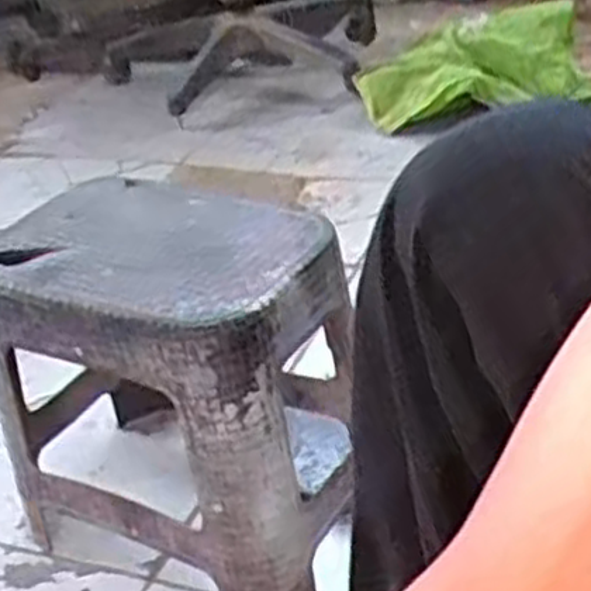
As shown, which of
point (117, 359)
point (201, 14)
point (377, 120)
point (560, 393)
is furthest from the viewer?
point (201, 14)

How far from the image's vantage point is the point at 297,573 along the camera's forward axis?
0.82 meters

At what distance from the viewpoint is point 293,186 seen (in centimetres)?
152.0

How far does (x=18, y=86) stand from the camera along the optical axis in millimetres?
1979

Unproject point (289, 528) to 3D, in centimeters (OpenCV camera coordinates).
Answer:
(-0.5, 18.7, 79.6)

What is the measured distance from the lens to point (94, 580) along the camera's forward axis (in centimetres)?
90.8

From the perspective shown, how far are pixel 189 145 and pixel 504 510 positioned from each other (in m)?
1.46

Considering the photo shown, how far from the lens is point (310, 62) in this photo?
1.91 m

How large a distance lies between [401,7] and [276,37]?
0.42m

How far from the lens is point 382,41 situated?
212.5 cm

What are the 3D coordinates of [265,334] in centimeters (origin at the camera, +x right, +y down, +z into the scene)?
(-2.2, 2.8, 73.2)

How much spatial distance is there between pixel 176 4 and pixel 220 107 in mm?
309

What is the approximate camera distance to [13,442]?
88.0 centimetres

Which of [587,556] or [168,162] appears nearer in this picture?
[587,556]

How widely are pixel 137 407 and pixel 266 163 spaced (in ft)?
2.00

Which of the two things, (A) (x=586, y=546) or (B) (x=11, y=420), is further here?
(B) (x=11, y=420)

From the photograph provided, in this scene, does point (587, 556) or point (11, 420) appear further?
point (11, 420)

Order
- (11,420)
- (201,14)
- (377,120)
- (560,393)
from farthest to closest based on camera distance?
(201,14) → (377,120) → (11,420) → (560,393)

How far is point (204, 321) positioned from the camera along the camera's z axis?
711 mm

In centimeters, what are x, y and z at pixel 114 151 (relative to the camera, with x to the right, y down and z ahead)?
(-30.3, -24.1, 171.6)

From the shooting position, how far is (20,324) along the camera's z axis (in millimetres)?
788

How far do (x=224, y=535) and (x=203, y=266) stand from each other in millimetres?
212

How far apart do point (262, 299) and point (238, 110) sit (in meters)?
1.04
